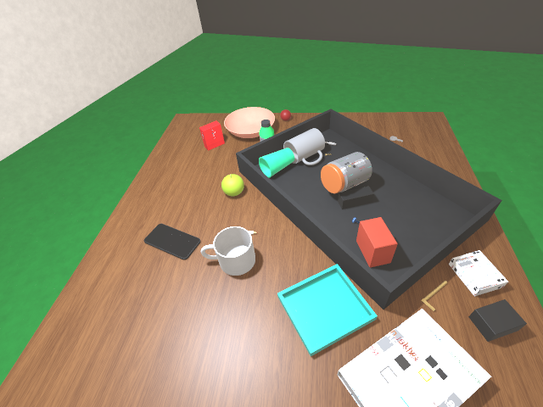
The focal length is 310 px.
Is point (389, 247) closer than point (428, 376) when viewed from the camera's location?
No

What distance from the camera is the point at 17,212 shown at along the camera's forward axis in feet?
6.62

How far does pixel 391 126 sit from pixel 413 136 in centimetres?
8.9

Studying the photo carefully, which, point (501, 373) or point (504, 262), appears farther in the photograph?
point (504, 262)

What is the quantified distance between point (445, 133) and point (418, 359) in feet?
2.67

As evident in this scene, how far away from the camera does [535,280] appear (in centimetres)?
142.2

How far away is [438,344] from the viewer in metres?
0.57

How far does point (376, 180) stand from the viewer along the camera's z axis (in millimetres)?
933

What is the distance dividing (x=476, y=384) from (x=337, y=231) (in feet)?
1.34

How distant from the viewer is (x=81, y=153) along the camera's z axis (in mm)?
2440

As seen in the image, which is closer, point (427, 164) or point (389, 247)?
point (389, 247)

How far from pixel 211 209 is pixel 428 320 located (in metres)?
0.61

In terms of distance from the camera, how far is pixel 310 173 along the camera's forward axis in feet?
3.21

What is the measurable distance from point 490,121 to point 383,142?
6.354 ft

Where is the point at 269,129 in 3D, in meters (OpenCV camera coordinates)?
(-0.007, -0.242, 1.003)

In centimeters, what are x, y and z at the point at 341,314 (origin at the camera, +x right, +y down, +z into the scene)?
(14.9, 23.5, 65.3)

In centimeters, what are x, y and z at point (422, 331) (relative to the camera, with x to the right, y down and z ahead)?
(28.8, 24.6, 58.9)

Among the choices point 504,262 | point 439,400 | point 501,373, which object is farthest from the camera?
point 504,262

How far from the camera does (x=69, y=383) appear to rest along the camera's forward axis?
0.60m

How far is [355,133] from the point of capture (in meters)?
1.04

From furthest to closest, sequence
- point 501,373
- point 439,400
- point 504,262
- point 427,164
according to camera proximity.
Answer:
point 427,164 → point 504,262 → point 501,373 → point 439,400

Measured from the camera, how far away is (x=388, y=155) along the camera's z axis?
38.05 inches

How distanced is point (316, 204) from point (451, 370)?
0.48 metres
